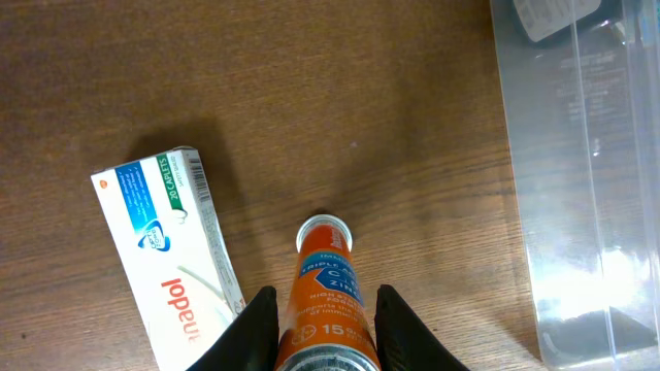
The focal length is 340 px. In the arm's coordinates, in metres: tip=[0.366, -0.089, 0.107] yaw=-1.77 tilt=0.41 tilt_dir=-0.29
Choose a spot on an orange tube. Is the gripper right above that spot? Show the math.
Orange tube: pixel (326, 340)
Spot straight below the gripper: (327, 304)
Error right in the picture ≈ -0.001 m
Error up in the picture ≈ 0.001 m
Picture right, in the arm's axes = (cos(yaw), sin(yaw)) = (cos(-1.77), sin(-1.77)) = (-0.198, -0.980)
Picture up, in the arm's axes = (-sin(yaw), cos(yaw)) = (0.980, -0.198)
Move = error right * picture right + error up * picture up = -0.001 * (-0.198, -0.980) + 0.001 * (0.980, -0.198) = (0.001, 0.001) m
Target = tip + move = (0.366, -0.089) + (0.001, 0.001) = (0.367, -0.088) m
Length of the move = sqrt(0.001^2 + 0.001^2) = 0.001 m
Lined up (within 0.02 m)? 0.001 < 0.02, so yes
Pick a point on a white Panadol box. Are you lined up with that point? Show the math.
White Panadol box: pixel (152, 191)
Spot straight below the gripper: (327, 304)
Error right in the picture ≈ -0.092 m
Error up in the picture ≈ 0.026 m
Picture right, in the arm's axes = (cos(yaw), sin(yaw)) = (cos(-1.77), sin(-1.77)) = (-0.198, -0.980)
Picture up, in the arm's axes = (-sin(yaw), cos(yaw)) = (0.980, -0.198)
Move = error right * picture right + error up * picture up = -0.092 * (-0.198, -0.980) + 0.026 * (0.980, -0.198) = (0.044, 0.085) m
Target = tip + move = (0.366, -0.089) + (0.044, 0.085) = (0.410, -0.004) m
Length of the move = sqrt(0.044^2 + 0.085^2) = 0.096 m
Lined up (within 0.02 m)? 0.096 >= 0.02, so no
